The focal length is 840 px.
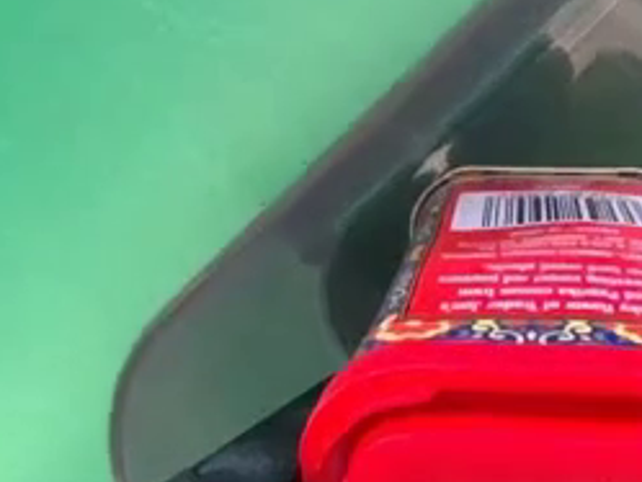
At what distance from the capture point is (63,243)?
7.61 inches

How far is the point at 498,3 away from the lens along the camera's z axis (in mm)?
164

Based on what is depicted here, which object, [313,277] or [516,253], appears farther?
[313,277]

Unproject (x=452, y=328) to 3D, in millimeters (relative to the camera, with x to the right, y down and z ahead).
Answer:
(13, 9, 80)

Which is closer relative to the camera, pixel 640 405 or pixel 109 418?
pixel 640 405

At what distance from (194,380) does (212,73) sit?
2.63 inches

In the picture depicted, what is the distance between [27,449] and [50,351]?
0.025m

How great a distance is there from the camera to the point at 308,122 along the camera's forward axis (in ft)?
0.582

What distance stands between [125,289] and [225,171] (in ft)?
0.117

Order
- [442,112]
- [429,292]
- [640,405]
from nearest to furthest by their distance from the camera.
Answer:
[640,405] → [429,292] → [442,112]

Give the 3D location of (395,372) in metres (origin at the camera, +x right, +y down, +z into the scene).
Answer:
(0.007, 0.011, 0.071)

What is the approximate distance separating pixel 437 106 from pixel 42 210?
0.293 feet

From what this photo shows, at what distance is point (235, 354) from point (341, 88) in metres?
0.062

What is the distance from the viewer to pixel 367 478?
0.223ft

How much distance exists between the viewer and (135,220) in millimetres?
190

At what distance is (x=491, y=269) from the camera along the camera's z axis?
94mm

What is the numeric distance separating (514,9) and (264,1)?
0.050 m

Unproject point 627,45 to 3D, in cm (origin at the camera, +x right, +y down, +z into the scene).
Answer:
(6.1, -3.9, 15.9)

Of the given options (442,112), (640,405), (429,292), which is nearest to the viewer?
(640,405)

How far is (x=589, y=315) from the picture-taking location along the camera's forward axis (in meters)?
0.081

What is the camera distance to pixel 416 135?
0.561 feet

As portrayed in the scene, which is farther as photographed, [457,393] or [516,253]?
[516,253]

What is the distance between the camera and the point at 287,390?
7.31 inches
